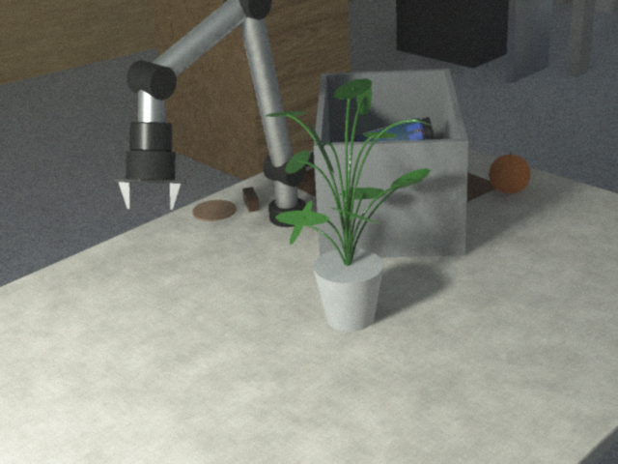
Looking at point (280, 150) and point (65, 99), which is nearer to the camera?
point (280, 150)

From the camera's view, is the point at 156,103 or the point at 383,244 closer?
the point at 156,103

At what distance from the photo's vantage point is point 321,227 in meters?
1.692

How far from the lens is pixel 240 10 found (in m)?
1.599

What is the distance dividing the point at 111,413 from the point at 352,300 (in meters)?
0.397

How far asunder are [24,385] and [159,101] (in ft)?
1.635

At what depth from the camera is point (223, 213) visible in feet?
6.232

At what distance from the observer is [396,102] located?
196.4cm

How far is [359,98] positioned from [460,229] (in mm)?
330

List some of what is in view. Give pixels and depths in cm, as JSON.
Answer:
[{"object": "block", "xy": [250, 199], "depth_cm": 189.4}]

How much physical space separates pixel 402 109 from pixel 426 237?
38.3cm

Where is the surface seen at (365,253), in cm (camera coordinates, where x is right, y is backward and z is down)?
(9.1, -153.0, 3.5)

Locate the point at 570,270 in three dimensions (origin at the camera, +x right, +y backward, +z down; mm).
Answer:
(450, -1643, 66)

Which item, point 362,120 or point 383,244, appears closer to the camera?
point 383,244

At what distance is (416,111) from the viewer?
1971 millimetres

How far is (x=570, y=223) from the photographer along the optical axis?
1.792 meters

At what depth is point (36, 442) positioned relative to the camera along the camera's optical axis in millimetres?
1315

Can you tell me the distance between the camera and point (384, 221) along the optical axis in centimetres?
168.0
